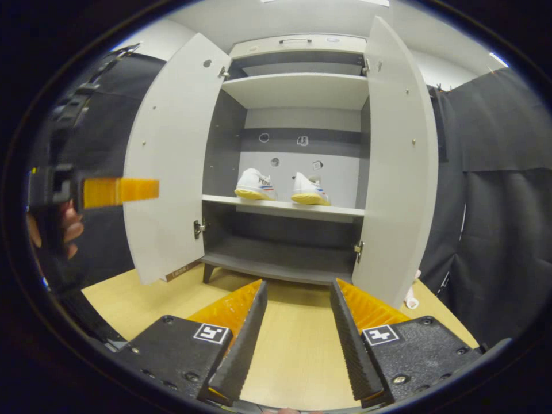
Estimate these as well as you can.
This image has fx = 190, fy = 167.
The point at x=215, y=216 has a depth from the camera of 61.0 cm.
The image puts the pale wooden floor near x=291, y=351 at a depth of 28.2 cm.
Checking the point at x=202, y=241 against the point at x=259, y=220, the one with less depth is the point at x=202, y=241.
Checking the point at x=319, y=107 against the point at x=379, y=294, the one with less depth is the point at x=379, y=294.
Measured point to point, the point at x=379, y=294 and the pale wooden floor near x=291, y=351 are 25.2 cm apart.
In terms of distance to the camera, between the point at x=390, y=96 and the point at x=160, y=206 the larger belongs to the point at x=160, y=206.
Measured point to point, the point at x=390, y=96 and the point at x=160, y=206 are 54.6 cm apart.
The point at x=202, y=241 and the point at x=215, y=216 are 11.2 cm apart.
